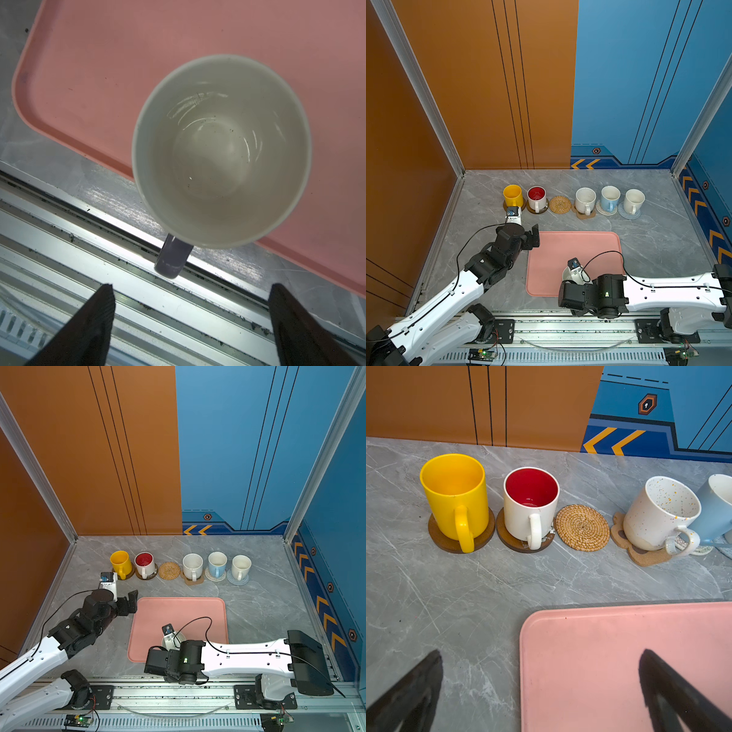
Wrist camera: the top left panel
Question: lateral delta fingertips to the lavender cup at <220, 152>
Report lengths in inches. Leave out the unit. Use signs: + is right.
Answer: 1.0

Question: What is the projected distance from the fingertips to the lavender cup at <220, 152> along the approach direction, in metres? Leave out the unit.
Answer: 0.106

